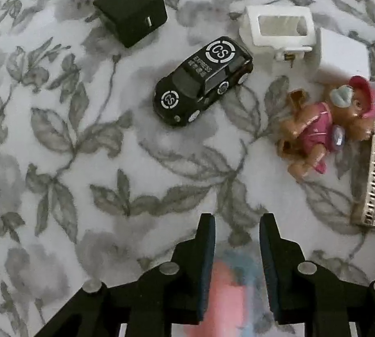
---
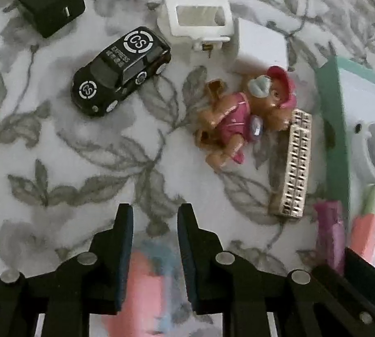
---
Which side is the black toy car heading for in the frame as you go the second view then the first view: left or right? right
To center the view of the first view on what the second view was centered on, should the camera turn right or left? right
